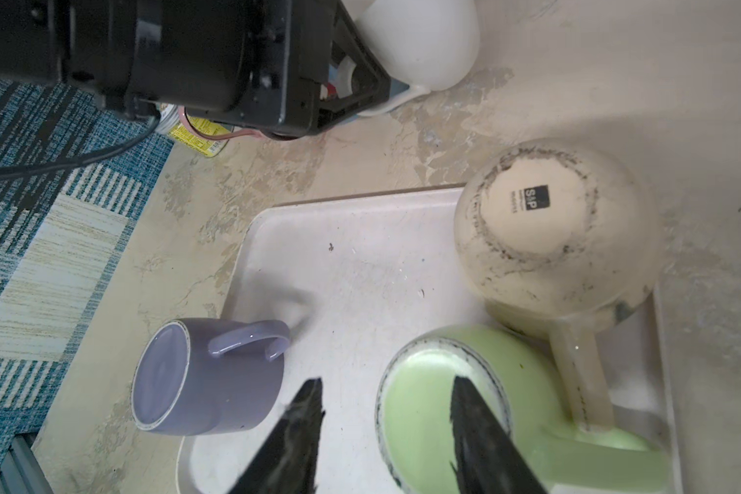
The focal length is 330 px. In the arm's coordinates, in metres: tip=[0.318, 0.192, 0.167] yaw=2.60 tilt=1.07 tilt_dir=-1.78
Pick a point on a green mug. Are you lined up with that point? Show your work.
Green mug: pixel (411, 412)
Where the gripper would land, going straight down: (443, 403)
Gap right in the picture ≈ -0.015 m
Gap up in the picture ≈ -0.003 m
Picture right, in the arm's axes = (cos(yaw), sin(yaw)) = (cos(2.60), sin(2.60)) = (-0.857, 0.516)
Picture up, in the arm's axes = (-sin(yaw), cos(yaw)) = (-0.516, -0.857)
Move = gap right * picture right + gap up * picture up = -0.015 * (-0.857, 0.516) + (-0.003) * (-0.516, -0.857) = (0.014, -0.005) m
Target = tip + move = (0.318, 0.192) + (0.014, -0.005) = (0.332, 0.187) m
Length of the move = sqrt(0.014^2 + (-0.005)^2) = 0.015 m
Lined up (within 0.02 m)? 0.015 < 0.02, so yes
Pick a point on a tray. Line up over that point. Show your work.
Tray: pixel (354, 248)
Where the gripper would land, going straight down: (443, 403)
Gap right in the picture ≈ -0.117 m
Gap up in the picture ≈ 0.123 m
Picture right, in the arm's axes = (cos(yaw), sin(yaw)) = (cos(2.60), sin(2.60)) = (-0.857, 0.516)
Picture up, in the arm's axes = (-sin(yaw), cos(yaw)) = (-0.516, -0.857)
Move = gap right * picture right + gap up * picture up = -0.117 * (-0.857, 0.516) + 0.123 * (-0.516, -0.857) = (0.037, -0.166) m
Target = tip + move = (0.318, 0.192) + (0.037, -0.166) = (0.355, 0.026) m
Length of the move = sqrt(0.037^2 + (-0.166)^2) = 0.170 m
Already lined up (within 0.02 m)? 0.170 >= 0.02, so no
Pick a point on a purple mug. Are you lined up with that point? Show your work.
Purple mug: pixel (207, 375)
Where the gripper would land, going straight down: (443, 403)
Gap right in the picture ≈ -0.200 m
Gap up in the picture ≈ 0.020 m
Picture right, in the arm's axes = (cos(yaw), sin(yaw)) = (cos(2.60), sin(2.60)) = (-0.857, 0.516)
Picture up, in the arm's axes = (-sin(yaw), cos(yaw)) = (-0.516, -0.857)
Move = gap right * picture right + gap up * picture up = -0.200 * (-0.857, 0.516) + 0.020 * (-0.516, -0.857) = (0.161, -0.120) m
Target = tip + move = (0.318, 0.192) + (0.161, -0.120) = (0.479, 0.072) m
Length of the move = sqrt(0.161^2 + (-0.120)^2) = 0.201 m
Lined up (within 0.02 m)? 0.201 >= 0.02, so no
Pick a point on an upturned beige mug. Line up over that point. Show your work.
Upturned beige mug: pixel (538, 213)
Where the gripper would land, going straight down: (443, 403)
Gap right in the picture ≈ 0.048 m
Gap up in the picture ≈ 0.070 m
Picture right, in the arm's axes = (cos(yaw), sin(yaw)) = (cos(2.60), sin(2.60)) = (-0.857, 0.516)
Picture up, in the arm's axes = (-sin(yaw), cos(yaw)) = (-0.516, -0.857)
Move = gap right * picture right + gap up * picture up = 0.048 * (-0.857, 0.516) + 0.070 * (-0.516, -0.857) = (-0.077, -0.035) m
Target = tip + move = (0.318, 0.192) + (-0.077, -0.035) = (0.241, 0.157) m
Length of the move = sqrt((-0.077)^2 + (-0.035)^2) = 0.085 m
Already lined up (within 0.02 m)? 0.085 >= 0.02, so no
